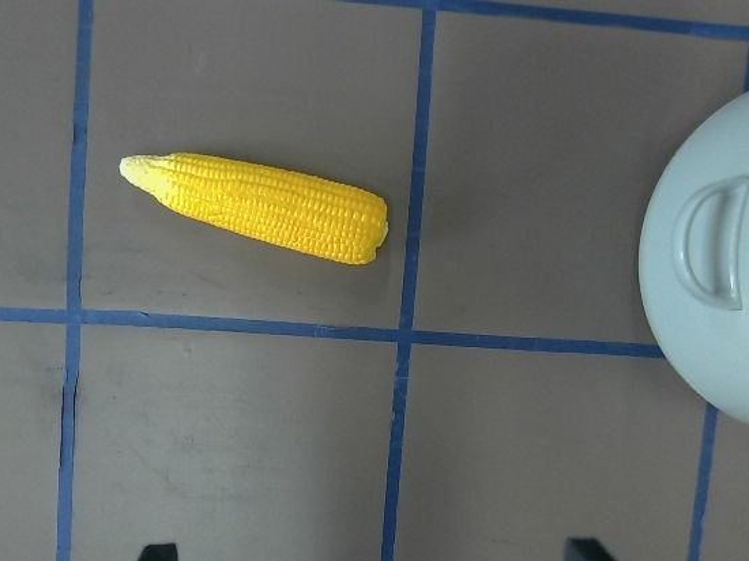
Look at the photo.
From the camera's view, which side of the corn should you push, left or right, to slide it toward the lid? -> left
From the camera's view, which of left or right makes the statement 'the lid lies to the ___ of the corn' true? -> right
